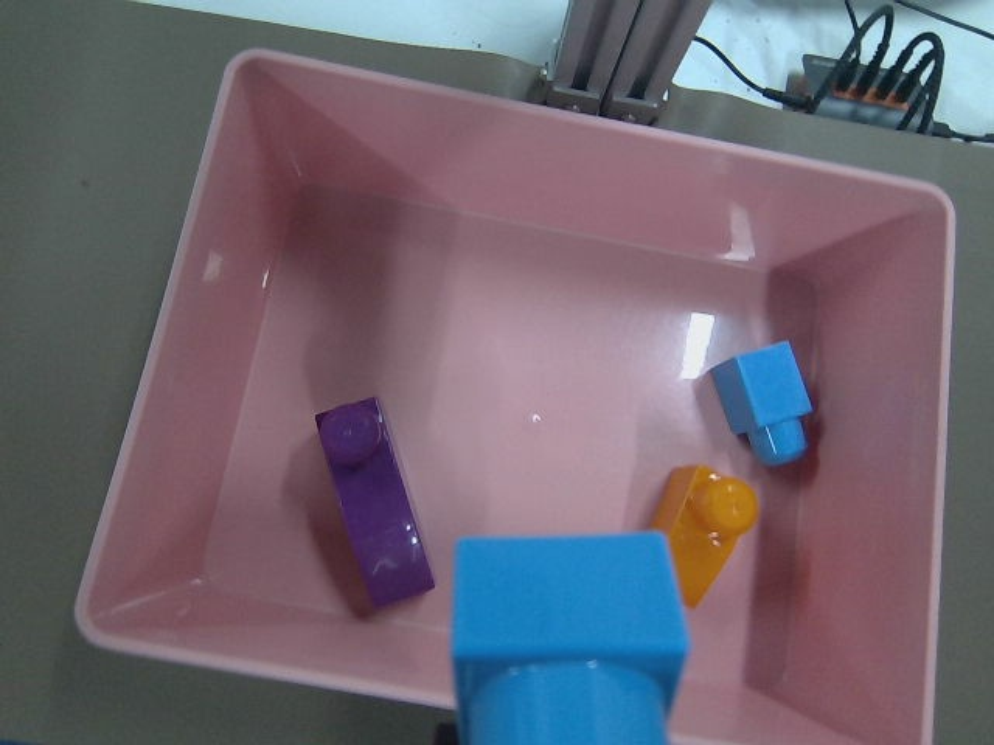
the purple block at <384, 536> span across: 3.1 cm
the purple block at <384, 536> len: 9.8 cm
